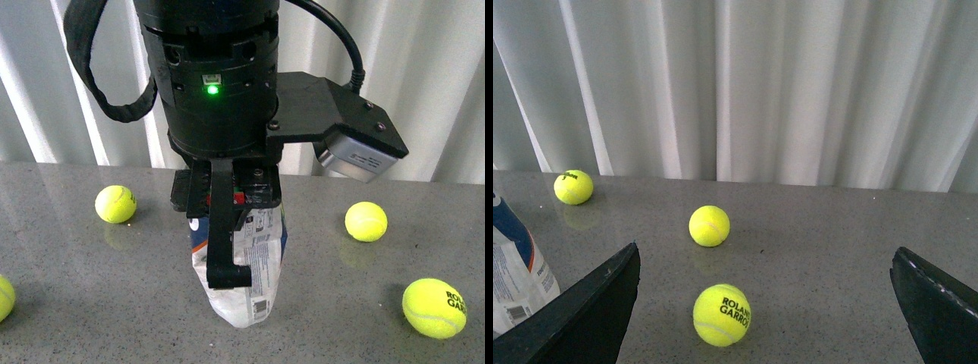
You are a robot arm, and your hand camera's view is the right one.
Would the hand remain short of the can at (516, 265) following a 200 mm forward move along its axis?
No
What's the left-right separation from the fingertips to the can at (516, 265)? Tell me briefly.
About 207 mm left, I think.
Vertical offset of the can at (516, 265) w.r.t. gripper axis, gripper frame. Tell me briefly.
Should be 129 mm down.
